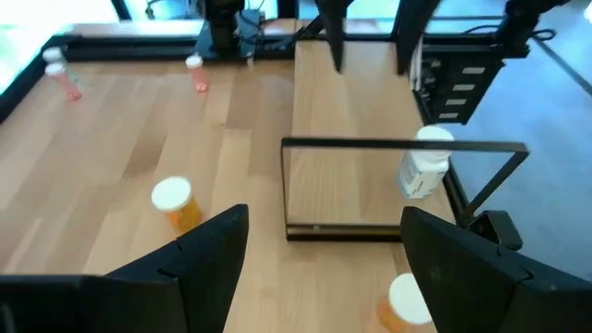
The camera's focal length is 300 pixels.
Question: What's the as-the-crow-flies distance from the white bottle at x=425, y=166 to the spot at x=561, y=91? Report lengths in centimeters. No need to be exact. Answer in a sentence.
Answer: Going straight from the white bottle at x=425, y=166 to the spot at x=561, y=91 covers 229 centimeters.

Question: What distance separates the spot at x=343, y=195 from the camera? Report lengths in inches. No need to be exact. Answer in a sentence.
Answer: The spot at x=343, y=195 has a depth from the camera of 15 inches.

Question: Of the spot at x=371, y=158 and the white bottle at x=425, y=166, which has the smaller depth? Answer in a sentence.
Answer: Out of the spot at x=371, y=158 and the white bottle at x=425, y=166, closest to the camera is the white bottle at x=425, y=166.

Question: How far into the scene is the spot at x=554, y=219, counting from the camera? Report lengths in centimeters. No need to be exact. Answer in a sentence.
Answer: The camera sees the spot at x=554, y=219 at a depth of 132 centimeters.

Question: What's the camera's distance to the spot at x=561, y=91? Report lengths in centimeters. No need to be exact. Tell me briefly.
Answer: The spot at x=561, y=91 is at a depth of 192 centimeters.

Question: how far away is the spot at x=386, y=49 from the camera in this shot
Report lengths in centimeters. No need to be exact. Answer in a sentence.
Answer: Along the camera's viewing axis, the spot at x=386, y=49 is 58 centimeters out.

